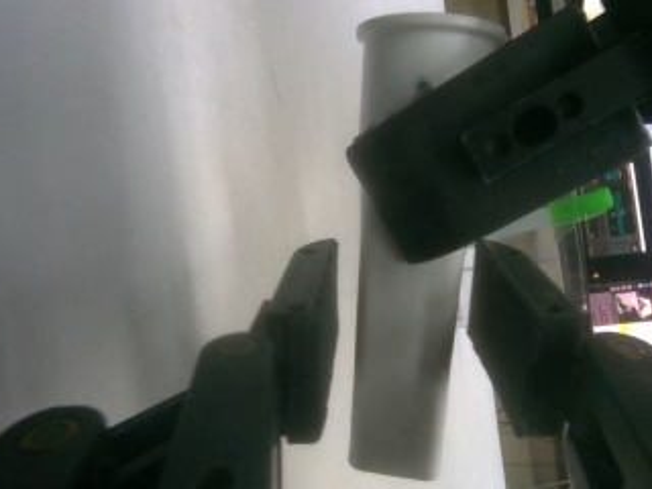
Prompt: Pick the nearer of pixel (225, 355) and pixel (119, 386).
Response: pixel (225, 355)

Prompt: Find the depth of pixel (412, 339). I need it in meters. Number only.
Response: 0.084

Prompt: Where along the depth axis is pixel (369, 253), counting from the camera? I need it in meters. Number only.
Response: 0.084

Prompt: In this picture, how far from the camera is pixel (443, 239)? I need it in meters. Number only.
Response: 0.070

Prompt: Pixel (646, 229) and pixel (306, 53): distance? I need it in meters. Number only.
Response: 1.782

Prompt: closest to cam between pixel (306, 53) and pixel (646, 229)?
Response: pixel (306, 53)

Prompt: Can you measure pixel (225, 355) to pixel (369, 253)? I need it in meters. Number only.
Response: 0.033

